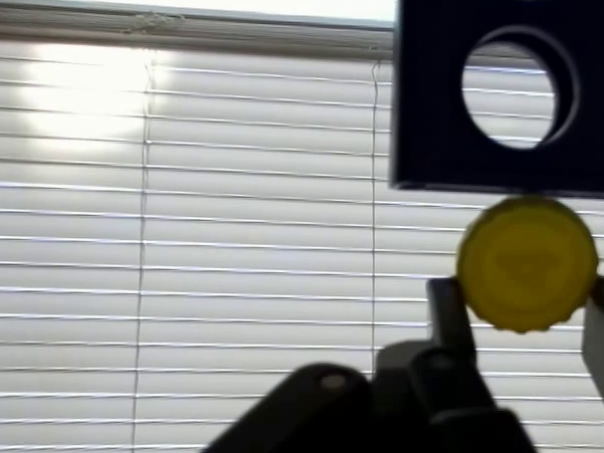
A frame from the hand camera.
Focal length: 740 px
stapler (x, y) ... not in this picture
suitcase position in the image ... not found
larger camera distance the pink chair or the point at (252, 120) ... not visible
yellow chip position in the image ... (527, 258)
